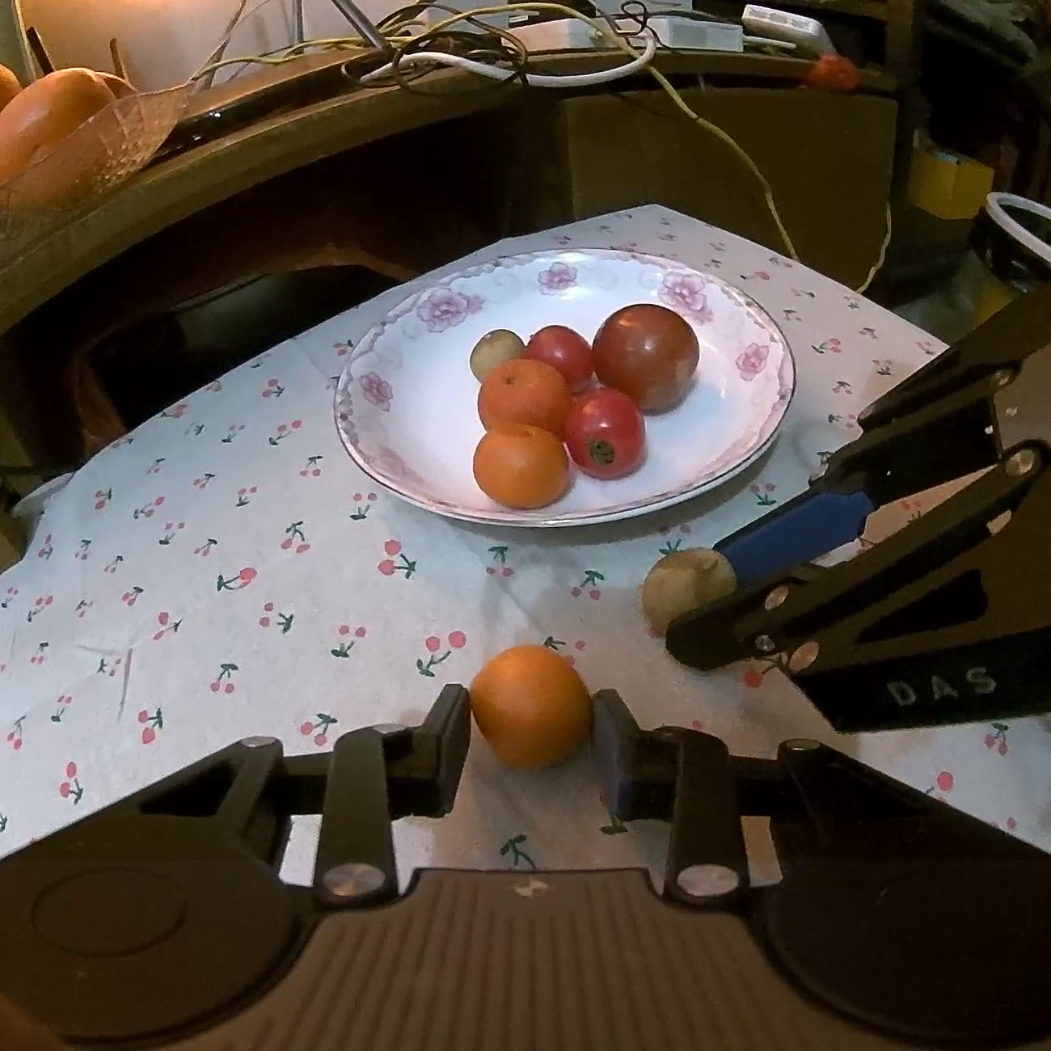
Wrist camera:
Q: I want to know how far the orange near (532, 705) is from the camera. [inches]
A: Depth: 5.7 in.
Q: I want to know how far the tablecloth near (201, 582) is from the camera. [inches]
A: Depth: 8.6 in.
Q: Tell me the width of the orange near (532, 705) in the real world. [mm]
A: Looks like 29 mm.
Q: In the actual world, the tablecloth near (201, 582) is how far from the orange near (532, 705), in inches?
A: That's roughly 6.1 in.
